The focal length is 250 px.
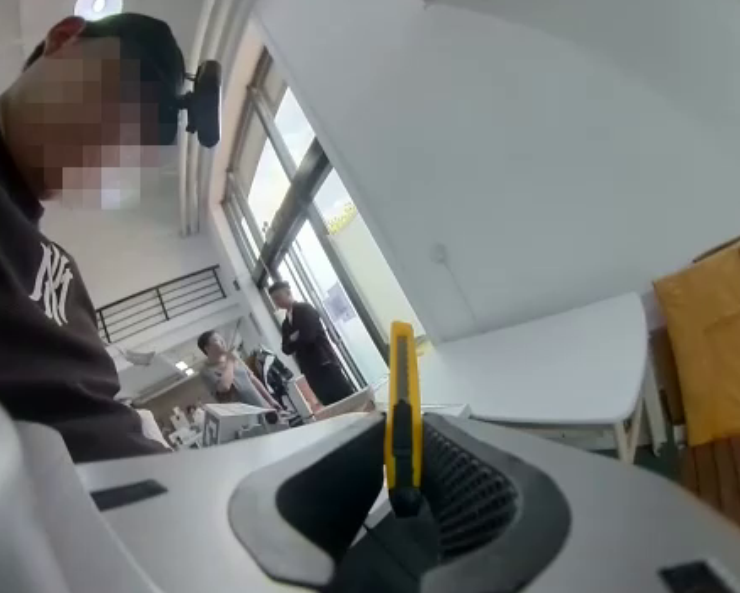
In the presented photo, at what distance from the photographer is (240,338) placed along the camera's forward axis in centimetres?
527.9

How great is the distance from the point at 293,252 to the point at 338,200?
1.097 meters

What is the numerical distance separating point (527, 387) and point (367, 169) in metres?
1.435

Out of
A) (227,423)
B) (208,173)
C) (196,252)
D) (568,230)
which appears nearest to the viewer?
(227,423)

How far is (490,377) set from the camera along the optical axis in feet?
2.569

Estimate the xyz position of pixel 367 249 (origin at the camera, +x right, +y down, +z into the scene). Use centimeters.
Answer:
(-2.6, -41.9, 224.2)

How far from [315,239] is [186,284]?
143.13 inches

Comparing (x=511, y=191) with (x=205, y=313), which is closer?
(x=511, y=191)

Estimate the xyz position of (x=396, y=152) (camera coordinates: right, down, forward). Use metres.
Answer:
(0.133, -0.797, 1.294)

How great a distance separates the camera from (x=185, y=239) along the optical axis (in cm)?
477.8

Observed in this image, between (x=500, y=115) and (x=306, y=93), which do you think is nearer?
(x=500, y=115)

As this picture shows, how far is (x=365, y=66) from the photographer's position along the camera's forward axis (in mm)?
1198

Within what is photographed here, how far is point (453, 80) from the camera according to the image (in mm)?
917

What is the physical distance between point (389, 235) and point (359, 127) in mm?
710

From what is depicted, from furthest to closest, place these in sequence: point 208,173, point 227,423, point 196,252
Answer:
point 196,252
point 208,173
point 227,423

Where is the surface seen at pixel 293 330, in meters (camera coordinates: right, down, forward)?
(-0.634, 0.279, 2.081)

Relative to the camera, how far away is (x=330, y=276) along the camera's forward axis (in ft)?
8.932

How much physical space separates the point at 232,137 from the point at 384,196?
132.02 inches

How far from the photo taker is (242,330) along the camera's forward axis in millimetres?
5096

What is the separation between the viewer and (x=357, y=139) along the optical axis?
1449mm

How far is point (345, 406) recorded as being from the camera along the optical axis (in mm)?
1009

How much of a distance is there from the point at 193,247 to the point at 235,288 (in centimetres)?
151.6

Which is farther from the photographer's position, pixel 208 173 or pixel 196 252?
pixel 196 252
